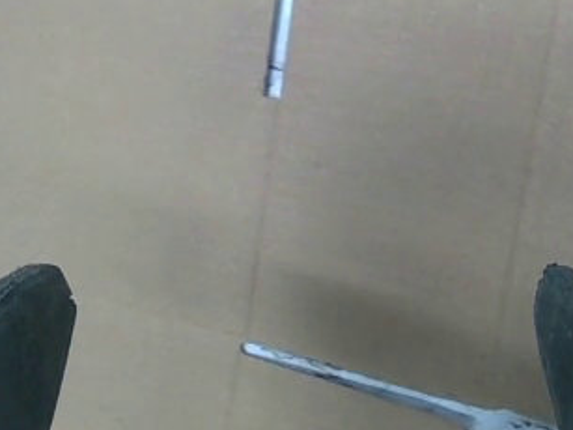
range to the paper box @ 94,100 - 9 in.
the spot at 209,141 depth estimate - 8 in.
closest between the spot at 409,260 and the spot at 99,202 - The spot at 409,260.
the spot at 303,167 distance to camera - 8 in.
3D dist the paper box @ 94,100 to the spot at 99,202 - 1 in.
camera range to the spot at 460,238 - 7 in.
